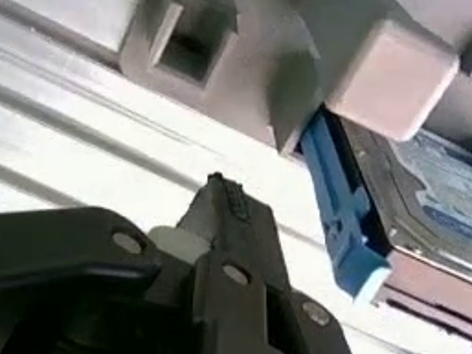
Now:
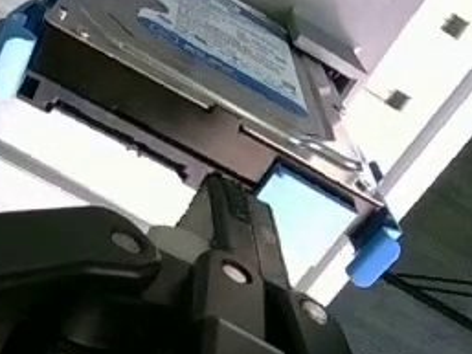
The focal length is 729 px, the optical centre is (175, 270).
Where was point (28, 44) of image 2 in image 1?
[386, 270]
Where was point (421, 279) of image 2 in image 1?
out of view
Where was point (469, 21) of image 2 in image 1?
out of view
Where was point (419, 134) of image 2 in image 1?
out of view
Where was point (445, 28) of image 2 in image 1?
out of view
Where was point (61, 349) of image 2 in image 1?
on the gripper
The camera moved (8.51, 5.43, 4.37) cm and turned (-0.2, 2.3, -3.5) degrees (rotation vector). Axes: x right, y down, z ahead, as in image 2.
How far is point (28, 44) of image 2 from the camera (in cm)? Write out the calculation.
Match in image 1: (386, 270)
Lens distortion: small
Without the rotation = (386, 270) rotated by (0.2, -2.3, 3.5) degrees = (354, 279)
Disparity in x = 354 - 28 = 326 px
Pixels from centre = 354 - 175 = 179 px
Depth = (focal length · move right - pixels from centre · move ahead) / disparity = (729 · 8.51 - 179 · 4.37) / 326 = (6203.79 - 782.23) / 326 = 5421.56 / 326 = 16.6 cm
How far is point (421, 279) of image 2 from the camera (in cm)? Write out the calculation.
Match in image 1: out of view, so can't triangulate
Depth by eye ≈ 126.3 cm
